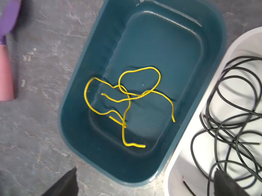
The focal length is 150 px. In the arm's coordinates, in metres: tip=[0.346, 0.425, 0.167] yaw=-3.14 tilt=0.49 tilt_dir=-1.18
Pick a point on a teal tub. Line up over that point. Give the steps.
Teal tub: pixel (78, 102)
Where the gripper would land: (162, 121)
Offset right in the image ≈ -0.132 m
Offset up in the image ≈ 0.032 m
Image right, in the arm's axes = (cos(yaw), sin(yaw)) = (cos(-3.14), sin(-3.14)) = (-1.000, -0.002)
Image up, in the arm's axes = (-sin(yaw), cos(yaw)) = (0.002, -1.000)
Move = offset right × image right + offset up × image up = -0.132 × (-1.000, -0.002) + 0.032 × (0.002, -1.000) = (0.132, -0.032) m
New position = tip + move = (0.346, 0.425) + (0.132, -0.032) = (0.478, 0.393) m
Distance to move = √(0.132² + (-0.032)²) = 0.136 m
Already lined up (within 0.02 m)? 0.136 ≥ 0.02, so no
